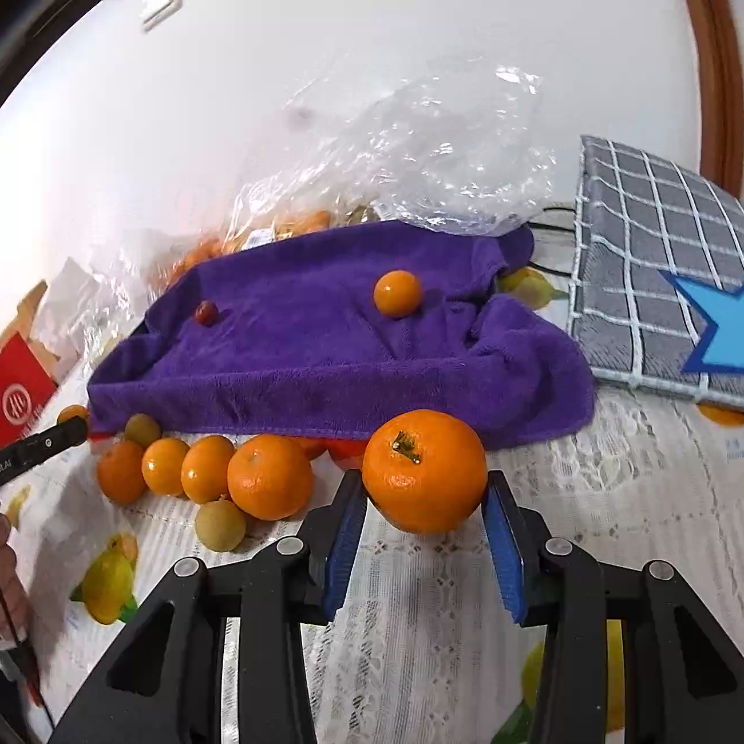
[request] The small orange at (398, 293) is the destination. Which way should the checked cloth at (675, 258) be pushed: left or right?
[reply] left
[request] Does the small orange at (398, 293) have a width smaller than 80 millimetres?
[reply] yes
